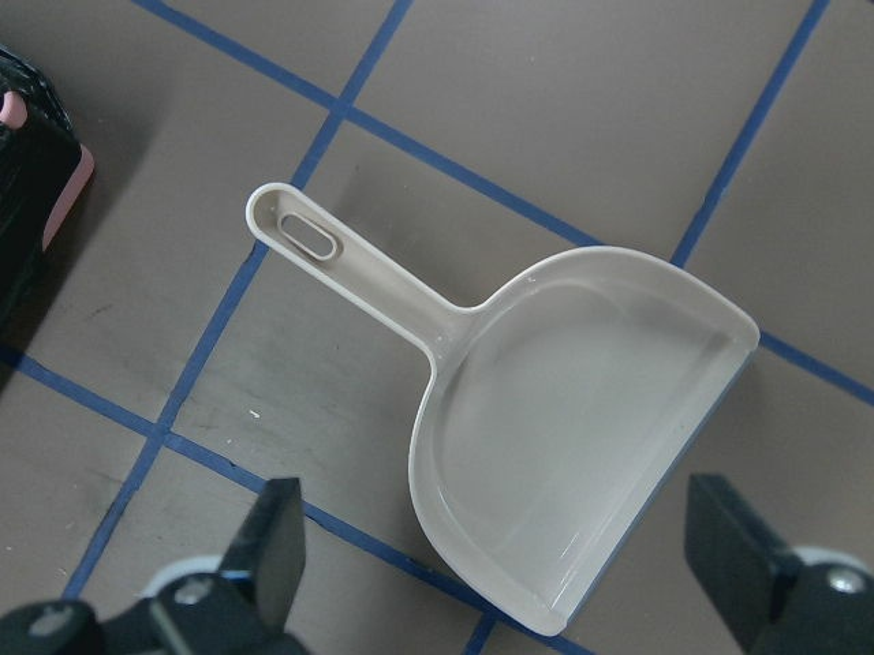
estimated depth of the dustpan handle seen at (353, 266) (centimeters) = 34.7
physical length of the dustpan handle seen at (353, 266) (centimeters) = 13.0
